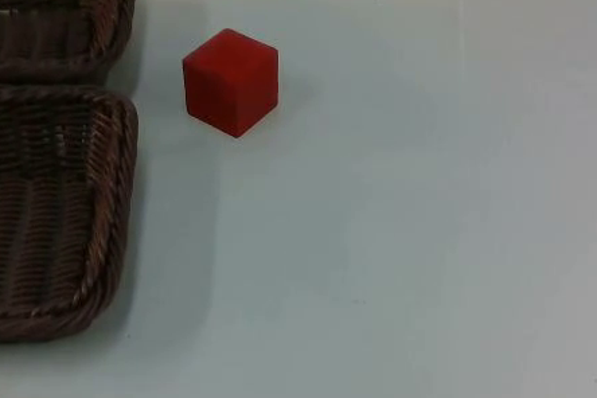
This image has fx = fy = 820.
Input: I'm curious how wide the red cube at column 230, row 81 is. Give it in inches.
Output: 3.1
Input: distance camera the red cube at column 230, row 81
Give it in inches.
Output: 22.0
